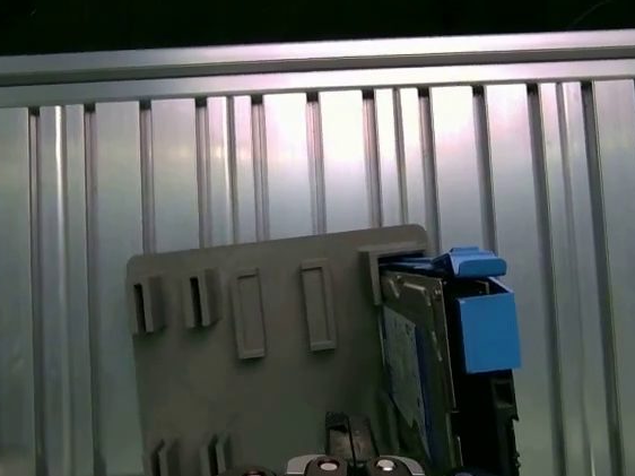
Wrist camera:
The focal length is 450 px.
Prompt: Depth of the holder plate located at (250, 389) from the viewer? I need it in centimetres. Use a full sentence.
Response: The camera is separated from the holder plate located at (250, 389) by 30.0 centimetres.

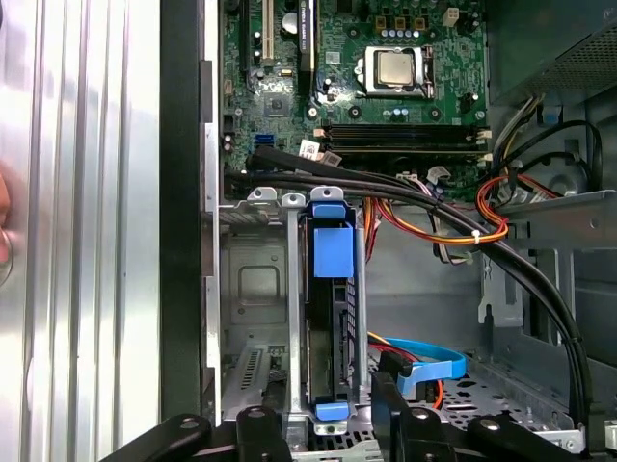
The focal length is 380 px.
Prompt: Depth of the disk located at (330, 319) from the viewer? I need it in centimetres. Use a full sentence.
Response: The camera is separated from the disk located at (330, 319) by 20.4 centimetres.

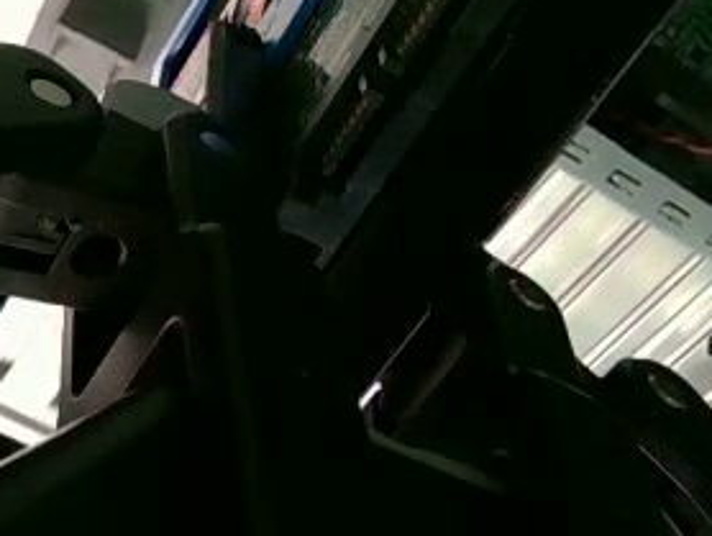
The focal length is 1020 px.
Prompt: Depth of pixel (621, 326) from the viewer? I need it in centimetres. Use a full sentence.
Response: The camera is separated from pixel (621, 326) by 59.2 centimetres.

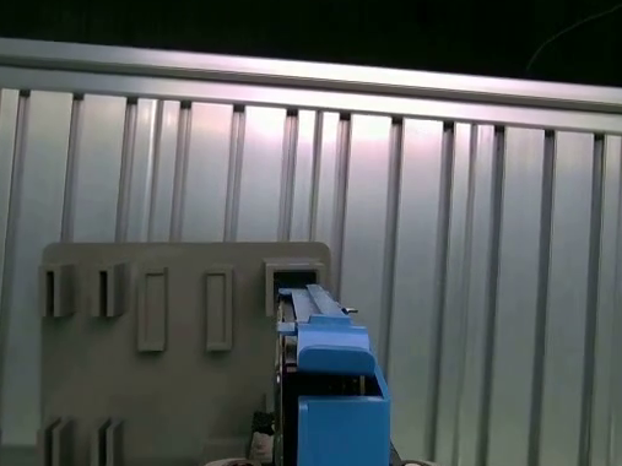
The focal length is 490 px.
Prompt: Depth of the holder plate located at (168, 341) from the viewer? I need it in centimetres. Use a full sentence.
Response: The camera is separated from the holder plate located at (168, 341) by 34.1 centimetres.

